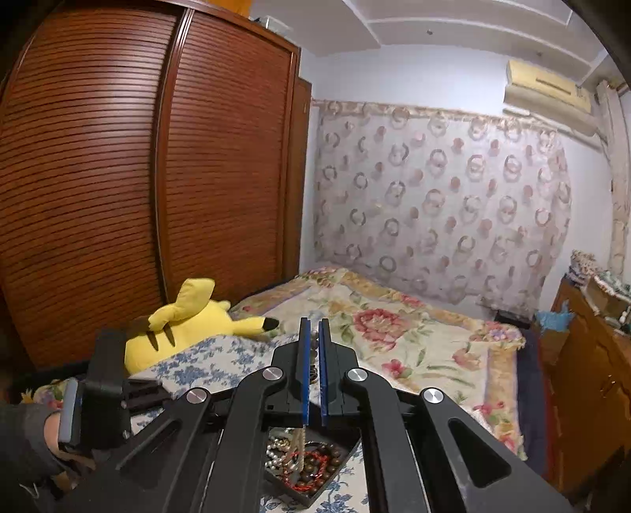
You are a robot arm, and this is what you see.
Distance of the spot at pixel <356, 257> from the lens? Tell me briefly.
The spot at pixel <356, 257> sits 87.1 inches from the camera.
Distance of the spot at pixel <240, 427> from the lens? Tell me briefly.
The spot at pixel <240, 427> sits 2.1 inches from the camera.
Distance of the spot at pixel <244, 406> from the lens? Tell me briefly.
The spot at pixel <244, 406> sits 2.4 inches from the camera.
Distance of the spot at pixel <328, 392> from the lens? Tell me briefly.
The spot at pixel <328, 392> sits 2.9 inches from the camera.
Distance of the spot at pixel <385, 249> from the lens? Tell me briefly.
The spot at pixel <385, 249> sits 80.3 inches from the camera.
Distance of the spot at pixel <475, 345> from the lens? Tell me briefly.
The spot at pixel <475, 345> sits 35.5 inches from the camera.
